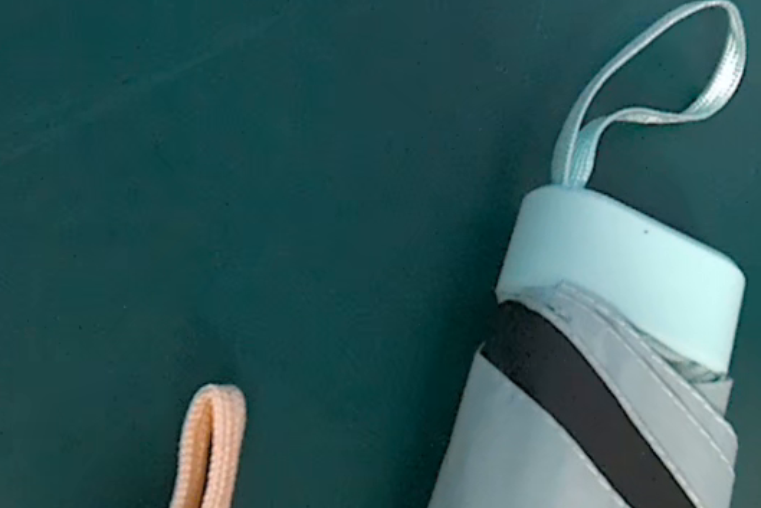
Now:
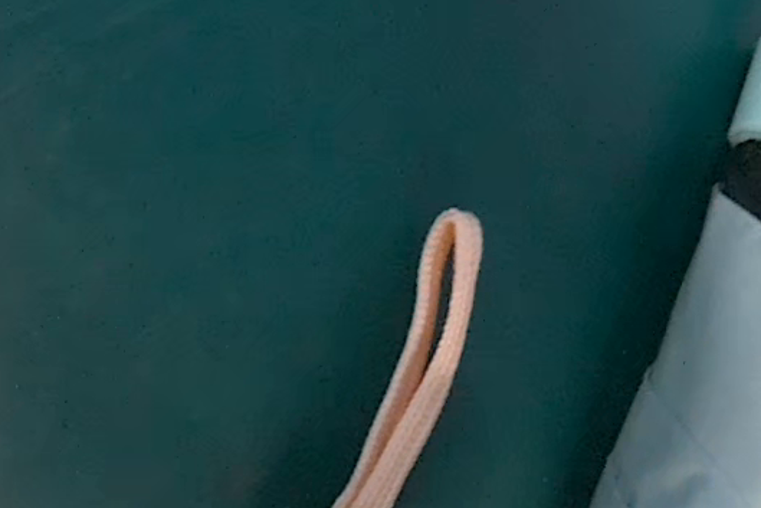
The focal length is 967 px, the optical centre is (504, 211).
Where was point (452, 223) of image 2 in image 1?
[209, 400]
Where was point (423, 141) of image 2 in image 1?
[193, 316]
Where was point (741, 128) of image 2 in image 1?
[503, 289]
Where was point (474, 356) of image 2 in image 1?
out of view
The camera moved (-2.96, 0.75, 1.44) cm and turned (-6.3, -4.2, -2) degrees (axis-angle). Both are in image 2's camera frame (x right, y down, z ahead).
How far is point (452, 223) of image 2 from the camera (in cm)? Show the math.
Match in image 1: (209, 400)
Lens distortion: small, but non-square pixels can throw off triangulation
Depth by eye ≈ 15.6 cm
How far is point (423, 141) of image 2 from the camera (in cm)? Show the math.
Match in image 1: (193, 316)
Lens distortion: small, but non-square pixels can throw off triangulation
Depth by eye ≈ 16.3 cm
